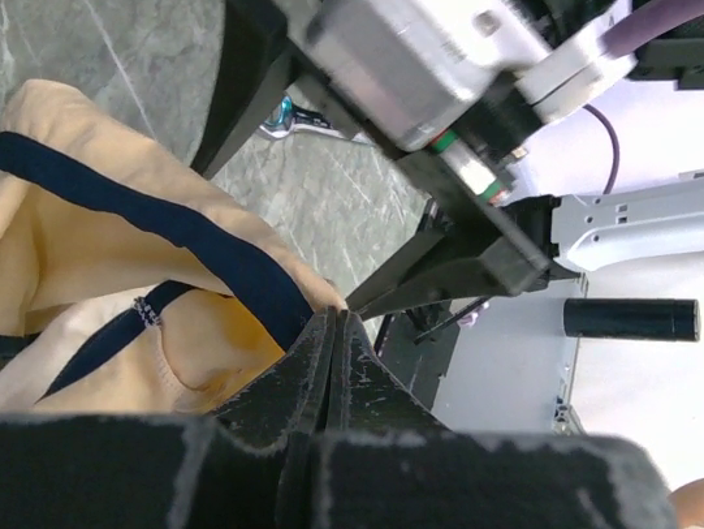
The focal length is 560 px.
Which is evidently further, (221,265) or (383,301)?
(383,301)

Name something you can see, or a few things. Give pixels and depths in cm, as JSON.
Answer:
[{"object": "underwear", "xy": [73, 266], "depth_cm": 20.1}]

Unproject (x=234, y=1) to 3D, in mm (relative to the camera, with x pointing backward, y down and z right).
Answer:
(-174, -82, -37)

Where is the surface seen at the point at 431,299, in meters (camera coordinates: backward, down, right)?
(-0.232, 0.014, 0.033)

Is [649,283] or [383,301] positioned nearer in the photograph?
[383,301]

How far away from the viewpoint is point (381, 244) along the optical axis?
0.545 metres

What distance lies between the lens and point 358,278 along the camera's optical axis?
513 mm

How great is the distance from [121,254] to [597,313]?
913mm

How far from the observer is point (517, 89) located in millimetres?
132

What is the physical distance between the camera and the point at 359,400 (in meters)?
0.085

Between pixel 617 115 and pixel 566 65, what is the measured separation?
0.697 meters

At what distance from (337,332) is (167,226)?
0.084 meters

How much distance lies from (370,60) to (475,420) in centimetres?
62.8

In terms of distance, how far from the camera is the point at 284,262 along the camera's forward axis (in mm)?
166

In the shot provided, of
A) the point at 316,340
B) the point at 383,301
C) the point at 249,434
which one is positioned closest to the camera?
the point at 249,434

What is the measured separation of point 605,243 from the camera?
0.484m

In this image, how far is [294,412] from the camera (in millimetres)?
80

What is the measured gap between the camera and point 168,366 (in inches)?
7.42
